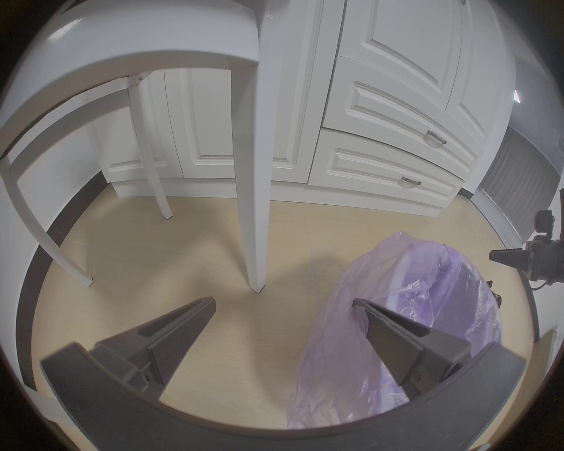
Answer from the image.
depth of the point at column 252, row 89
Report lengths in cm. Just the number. 7.2
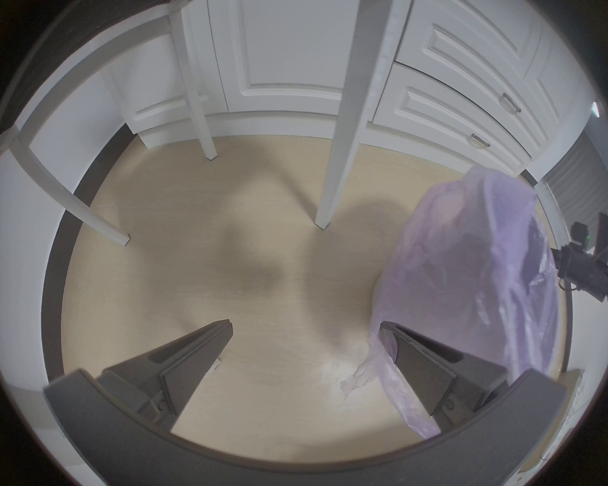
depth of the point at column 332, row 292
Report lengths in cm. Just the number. 28.3
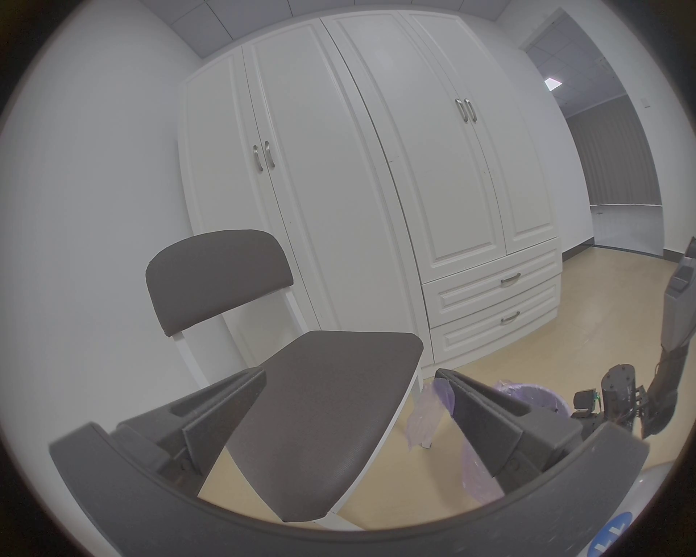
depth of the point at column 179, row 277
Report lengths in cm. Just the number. 33.6
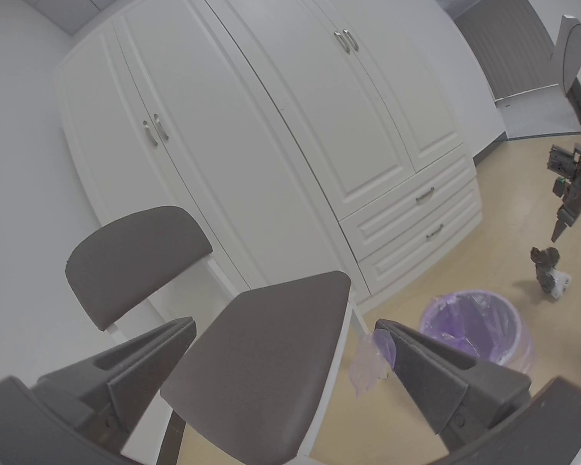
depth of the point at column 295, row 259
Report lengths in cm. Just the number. 71.8
